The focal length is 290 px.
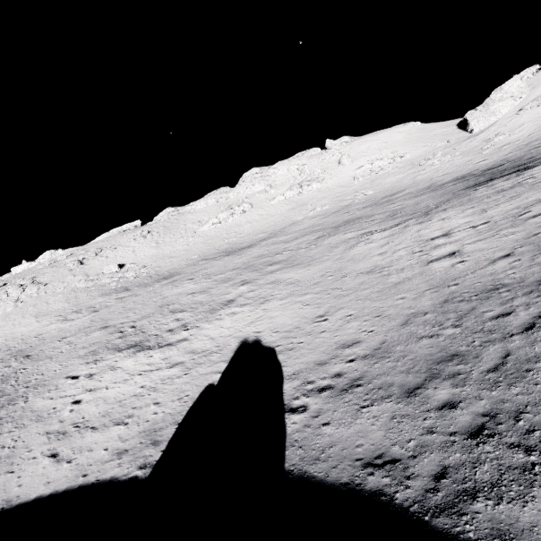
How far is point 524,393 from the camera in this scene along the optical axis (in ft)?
22.4

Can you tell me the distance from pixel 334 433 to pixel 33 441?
1525 centimetres

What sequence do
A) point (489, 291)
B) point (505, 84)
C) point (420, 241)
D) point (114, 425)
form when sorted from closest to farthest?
point (489, 291)
point (114, 425)
point (420, 241)
point (505, 84)

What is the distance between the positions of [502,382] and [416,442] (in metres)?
2.82

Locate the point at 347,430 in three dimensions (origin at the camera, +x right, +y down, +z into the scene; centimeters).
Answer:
(229, 476, 843)

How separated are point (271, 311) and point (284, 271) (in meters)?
6.58

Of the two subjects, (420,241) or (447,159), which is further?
(447,159)

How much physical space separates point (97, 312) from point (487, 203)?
125ft

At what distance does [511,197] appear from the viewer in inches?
715

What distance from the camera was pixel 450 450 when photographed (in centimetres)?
645

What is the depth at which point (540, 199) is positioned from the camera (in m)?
16.0

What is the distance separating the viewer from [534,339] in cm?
811

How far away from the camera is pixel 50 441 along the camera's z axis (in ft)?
45.3

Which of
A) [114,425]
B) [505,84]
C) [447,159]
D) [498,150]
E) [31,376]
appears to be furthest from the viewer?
[505,84]

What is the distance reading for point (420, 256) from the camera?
1692cm

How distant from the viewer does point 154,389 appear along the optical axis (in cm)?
1554

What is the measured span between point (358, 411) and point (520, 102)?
66.8 metres

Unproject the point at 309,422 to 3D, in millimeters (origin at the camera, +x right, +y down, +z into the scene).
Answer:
(1313, 5088, 9489)

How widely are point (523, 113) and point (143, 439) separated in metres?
66.8

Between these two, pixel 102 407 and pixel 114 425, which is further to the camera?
pixel 102 407

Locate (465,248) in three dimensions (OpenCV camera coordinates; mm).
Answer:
(10357, -1159, 15240)

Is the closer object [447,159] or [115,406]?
[115,406]

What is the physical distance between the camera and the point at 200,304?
2526cm
